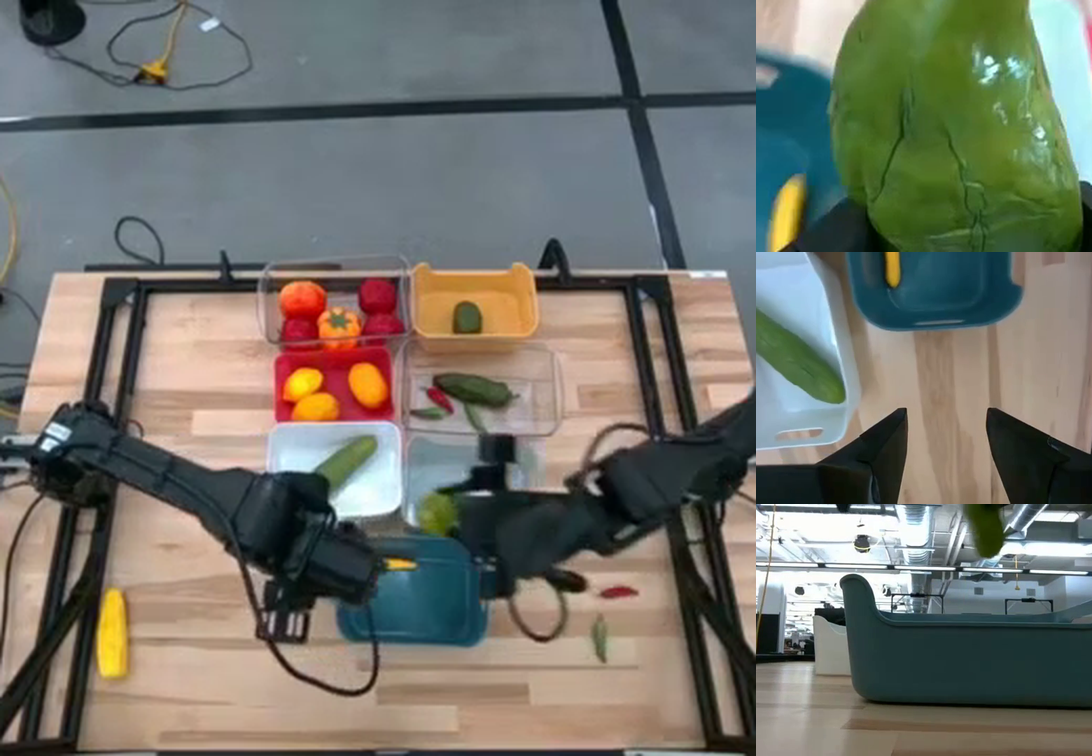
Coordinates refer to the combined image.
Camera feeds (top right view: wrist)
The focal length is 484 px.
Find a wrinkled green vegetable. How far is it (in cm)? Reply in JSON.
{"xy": [961, 142], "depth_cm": 8.0}
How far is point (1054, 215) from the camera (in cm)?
8.5
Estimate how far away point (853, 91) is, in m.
0.08
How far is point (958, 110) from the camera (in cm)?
7.9
